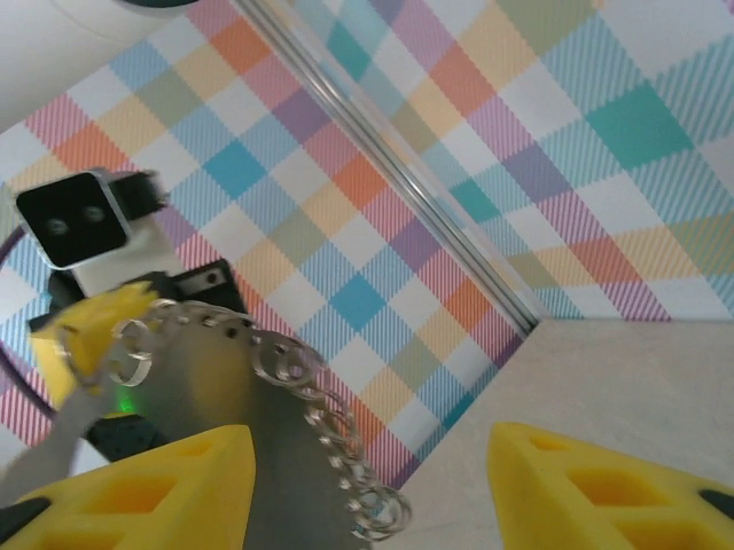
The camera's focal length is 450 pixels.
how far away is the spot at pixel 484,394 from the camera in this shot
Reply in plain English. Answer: About 87.7 cm.
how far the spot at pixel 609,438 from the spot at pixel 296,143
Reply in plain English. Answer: I'd say 72.6 cm.
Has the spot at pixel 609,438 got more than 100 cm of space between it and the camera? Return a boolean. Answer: false
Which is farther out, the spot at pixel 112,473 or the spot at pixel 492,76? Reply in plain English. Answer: The spot at pixel 492,76, it's more distant.
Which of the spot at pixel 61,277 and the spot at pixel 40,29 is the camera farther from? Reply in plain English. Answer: The spot at pixel 40,29 is more distant.
